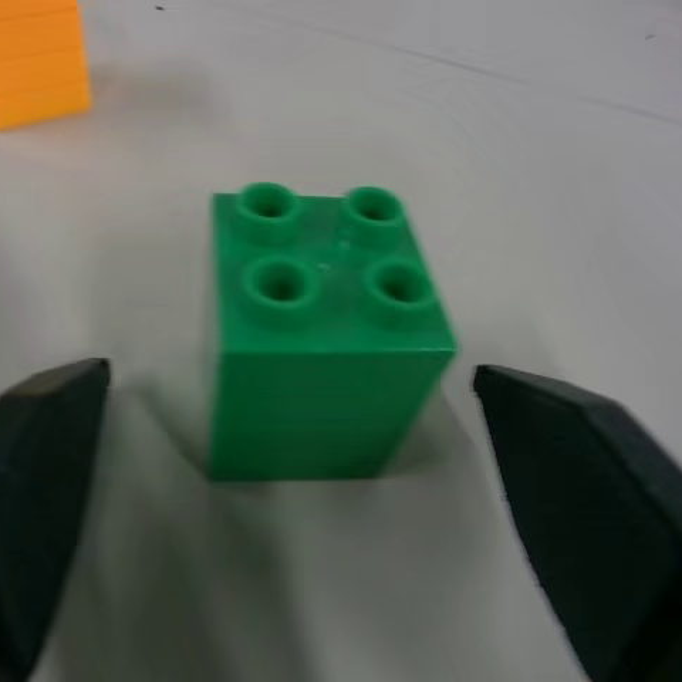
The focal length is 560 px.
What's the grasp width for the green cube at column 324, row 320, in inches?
1.3 inches

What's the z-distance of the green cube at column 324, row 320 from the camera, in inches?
3.1 inches

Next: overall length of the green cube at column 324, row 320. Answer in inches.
1.9 inches

